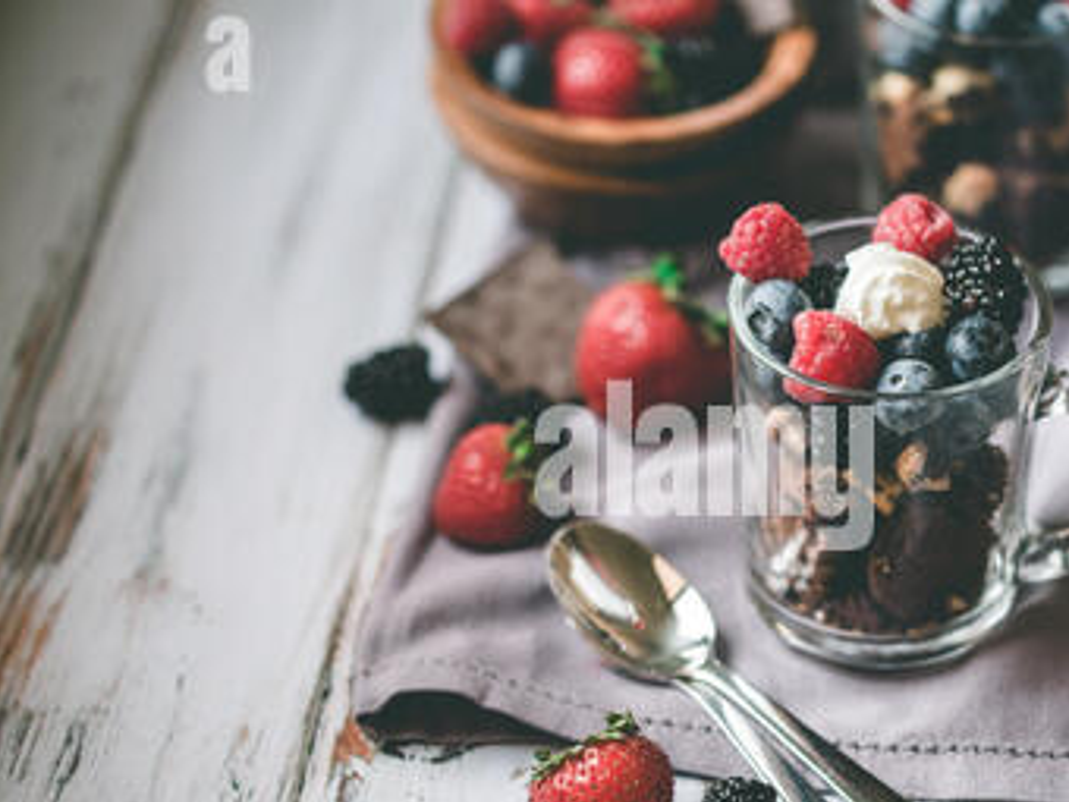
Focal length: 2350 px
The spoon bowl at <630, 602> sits 23.3 in from the camera.
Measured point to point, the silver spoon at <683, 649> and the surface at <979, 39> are 7.3 in apart.
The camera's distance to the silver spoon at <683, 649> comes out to 23.0 in.
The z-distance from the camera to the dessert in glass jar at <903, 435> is 21.2 in.
